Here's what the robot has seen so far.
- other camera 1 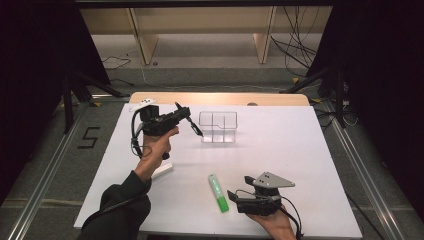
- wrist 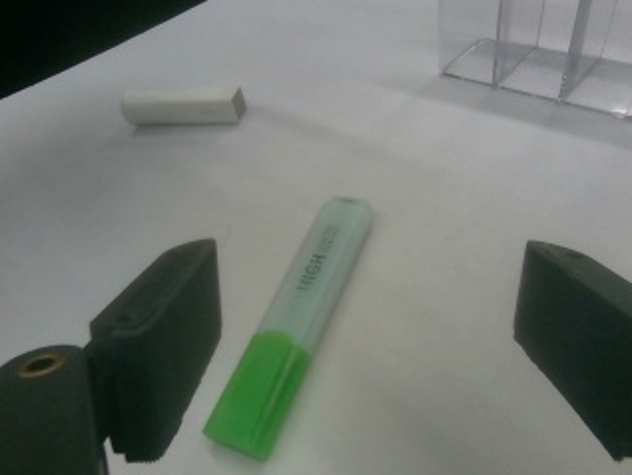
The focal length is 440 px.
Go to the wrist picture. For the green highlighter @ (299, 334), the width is 24 mm.
